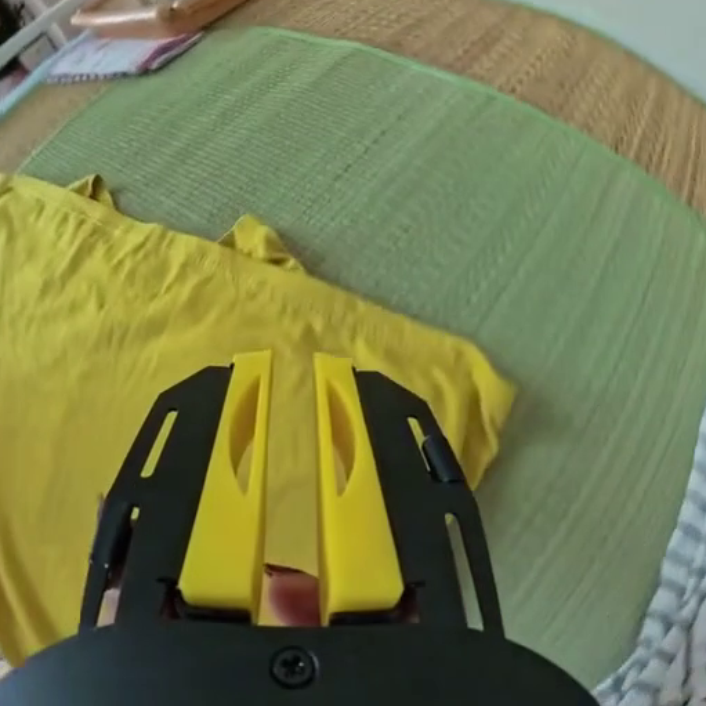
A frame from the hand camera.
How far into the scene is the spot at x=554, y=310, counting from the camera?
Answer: about 29.0 centimeters
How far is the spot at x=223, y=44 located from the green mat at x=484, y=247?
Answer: about 48.4 centimeters
